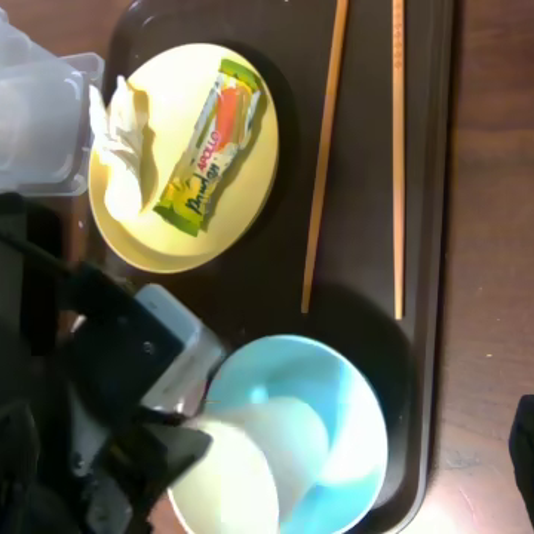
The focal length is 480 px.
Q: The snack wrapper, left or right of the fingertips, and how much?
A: 4.1 cm left
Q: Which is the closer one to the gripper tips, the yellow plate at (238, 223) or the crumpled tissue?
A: the yellow plate
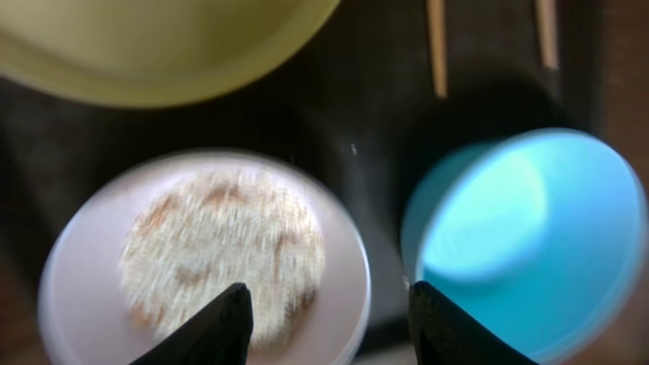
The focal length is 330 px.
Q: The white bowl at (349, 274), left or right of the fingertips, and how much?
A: 1.1 cm right
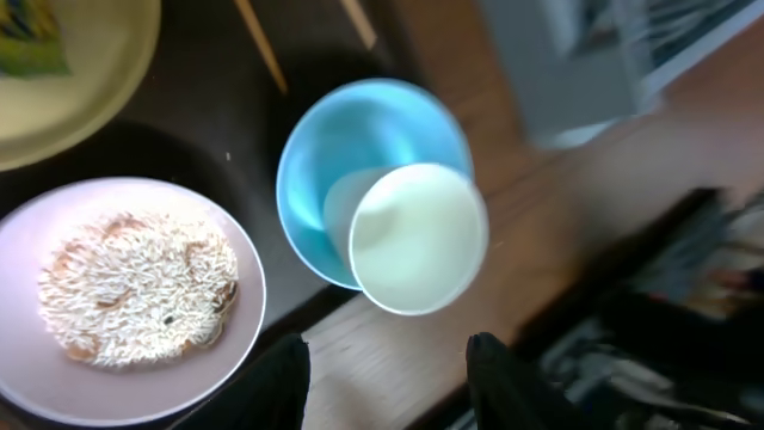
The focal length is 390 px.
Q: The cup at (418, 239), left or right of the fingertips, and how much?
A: 1.8 cm right
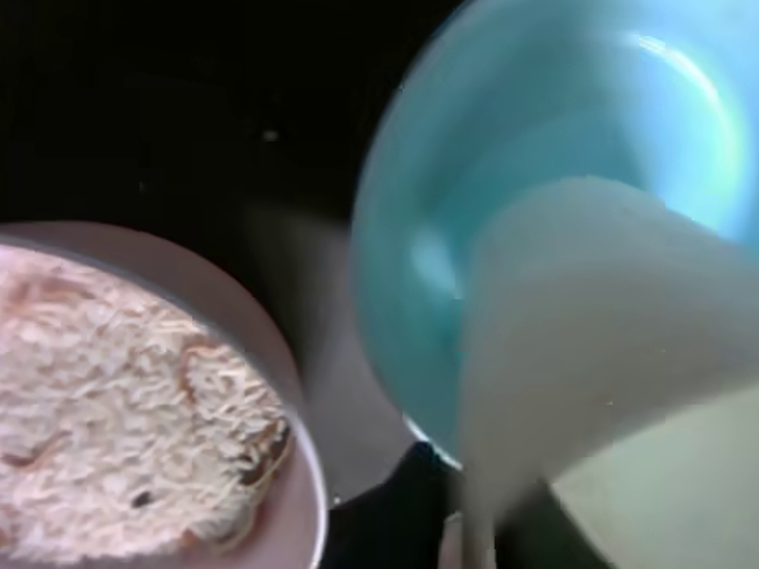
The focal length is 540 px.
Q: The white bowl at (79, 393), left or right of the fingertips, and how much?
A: 9.1 cm left
